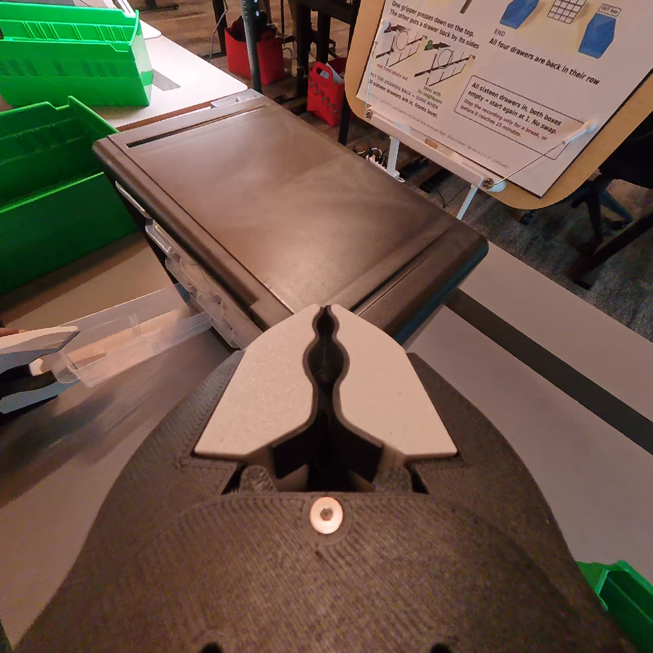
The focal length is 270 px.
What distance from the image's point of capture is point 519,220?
66.87 inches

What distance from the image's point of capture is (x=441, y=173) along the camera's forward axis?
6.141 ft

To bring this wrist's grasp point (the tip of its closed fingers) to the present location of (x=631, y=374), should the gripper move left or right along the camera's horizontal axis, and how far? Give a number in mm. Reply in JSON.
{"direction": "right", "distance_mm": 447}

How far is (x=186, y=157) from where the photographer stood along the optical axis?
0.201 m

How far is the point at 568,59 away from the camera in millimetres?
254

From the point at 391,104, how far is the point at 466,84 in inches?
3.74

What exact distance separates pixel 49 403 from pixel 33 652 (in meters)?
0.383

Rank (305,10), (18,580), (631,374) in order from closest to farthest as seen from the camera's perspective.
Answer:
(18,580), (631,374), (305,10)

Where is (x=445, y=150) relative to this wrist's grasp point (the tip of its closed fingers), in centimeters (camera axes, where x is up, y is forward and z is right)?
(21.5, 20.3, 15.2)

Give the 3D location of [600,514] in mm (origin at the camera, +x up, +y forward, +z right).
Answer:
(-210, 306, 306)

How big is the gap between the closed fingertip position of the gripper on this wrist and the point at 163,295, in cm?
25.0

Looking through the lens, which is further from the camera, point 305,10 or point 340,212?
point 305,10

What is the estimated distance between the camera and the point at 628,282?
4.972 feet

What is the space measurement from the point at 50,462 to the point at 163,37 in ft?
3.793

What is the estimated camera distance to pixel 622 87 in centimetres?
24.2

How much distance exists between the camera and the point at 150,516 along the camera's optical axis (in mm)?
53

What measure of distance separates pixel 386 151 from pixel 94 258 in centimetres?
204.2

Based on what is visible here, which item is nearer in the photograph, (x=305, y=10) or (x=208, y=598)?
(x=208, y=598)

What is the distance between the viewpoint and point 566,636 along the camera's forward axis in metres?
0.038

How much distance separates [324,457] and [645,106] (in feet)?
1.457

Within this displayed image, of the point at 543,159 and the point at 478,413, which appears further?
the point at 543,159

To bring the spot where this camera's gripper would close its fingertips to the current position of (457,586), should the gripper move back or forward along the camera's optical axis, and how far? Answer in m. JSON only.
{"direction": "back", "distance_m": 0.103}

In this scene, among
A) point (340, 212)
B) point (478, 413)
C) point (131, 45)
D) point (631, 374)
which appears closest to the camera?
point (478, 413)

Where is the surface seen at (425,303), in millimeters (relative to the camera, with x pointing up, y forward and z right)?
(14, 165, 59)

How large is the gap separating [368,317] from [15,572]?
0.377 metres

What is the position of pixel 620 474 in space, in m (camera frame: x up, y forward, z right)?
(-0.179, 0.330, 0.354)

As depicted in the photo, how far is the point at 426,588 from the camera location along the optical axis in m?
0.042
